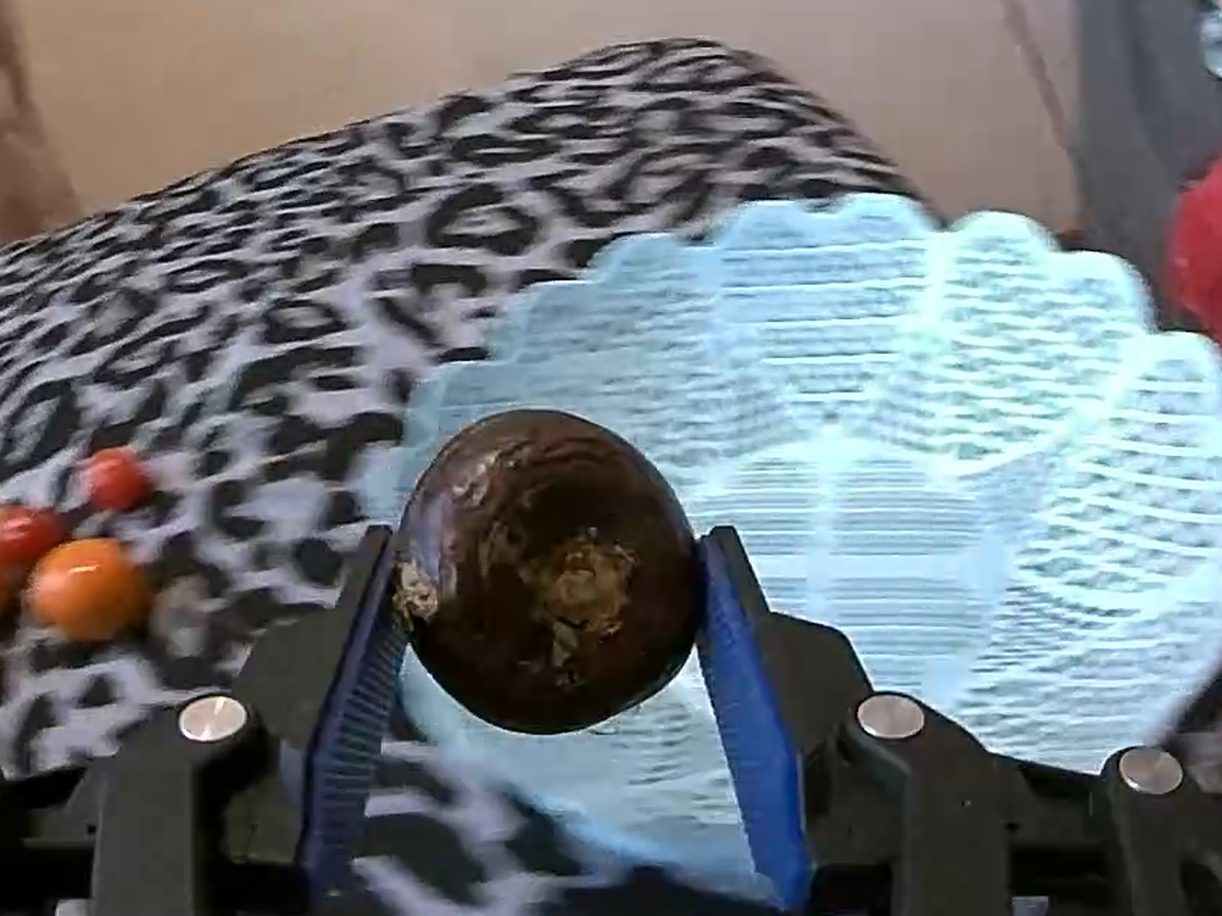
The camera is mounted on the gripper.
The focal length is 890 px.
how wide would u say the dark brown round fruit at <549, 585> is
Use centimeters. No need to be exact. 4 cm.
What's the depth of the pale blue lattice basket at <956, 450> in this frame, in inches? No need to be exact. 10 in.
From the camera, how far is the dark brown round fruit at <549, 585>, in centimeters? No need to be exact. 10 cm.
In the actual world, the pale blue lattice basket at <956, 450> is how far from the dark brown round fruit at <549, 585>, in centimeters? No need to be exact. 19 cm.
